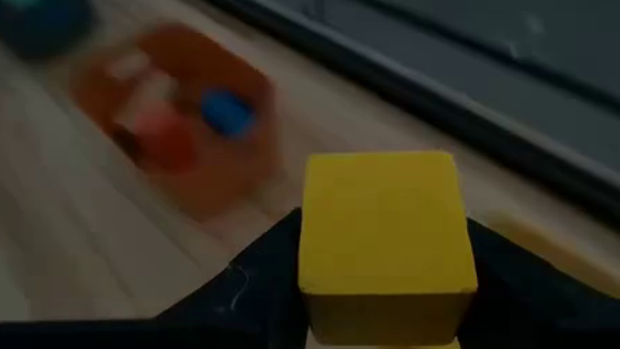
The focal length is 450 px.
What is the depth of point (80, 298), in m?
0.283
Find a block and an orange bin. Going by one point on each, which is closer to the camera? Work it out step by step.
Block: pixel (386, 258), depth ~ 8.0 cm
Orange bin: pixel (233, 162), depth ~ 28.4 cm
Comparison: 8.0 < 28.4
Answer: block
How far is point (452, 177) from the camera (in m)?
0.090
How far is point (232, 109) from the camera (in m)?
0.329
